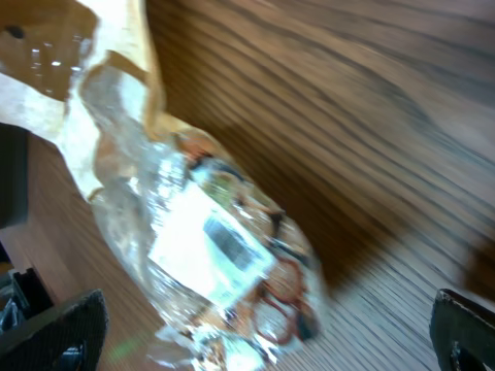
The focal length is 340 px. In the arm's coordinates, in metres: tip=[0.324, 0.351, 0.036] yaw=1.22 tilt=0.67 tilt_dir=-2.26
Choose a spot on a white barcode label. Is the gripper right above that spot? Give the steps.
White barcode label: at (206, 251)
Going straight down, the gripper lands at: (302, 279)
Gap right in the picture ≈ -0.038 m
Gap up in the picture ≈ 0.001 m
Picture right, in the arm's axes = (cos(yaw), sin(yaw)) = (cos(1.22), sin(1.22)) = (0.344, 0.939)
Picture up, in the arm's axes = (-sin(yaw), cos(yaw)) = (-0.939, 0.344)
Move = gap right × picture right + gap up × picture up = -0.038 × (0.344, 0.939) + 0.001 × (-0.939, 0.344) = (-0.014, -0.035) m
New position = tip + move = (0.324, 0.351) + (-0.014, -0.035) = (0.310, 0.316) m
Distance to move = √((-0.014)² + (-0.035)²) = 0.038 m
Lined up (within 0.02 m)? 0.038 ≥ 0.02, so no
